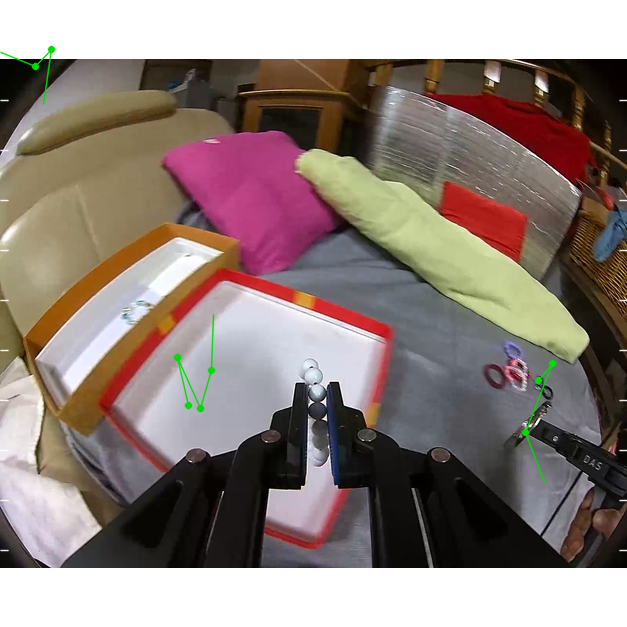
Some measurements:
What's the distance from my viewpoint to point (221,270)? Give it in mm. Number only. 340
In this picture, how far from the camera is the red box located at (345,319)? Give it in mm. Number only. 316
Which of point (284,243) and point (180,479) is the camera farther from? point (284,243)
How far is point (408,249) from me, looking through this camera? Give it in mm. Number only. 425
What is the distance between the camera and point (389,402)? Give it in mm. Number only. 257
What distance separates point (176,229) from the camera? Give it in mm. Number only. 386
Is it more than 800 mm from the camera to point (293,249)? nope
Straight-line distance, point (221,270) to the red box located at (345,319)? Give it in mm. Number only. 199
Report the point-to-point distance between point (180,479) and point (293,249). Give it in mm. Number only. 419
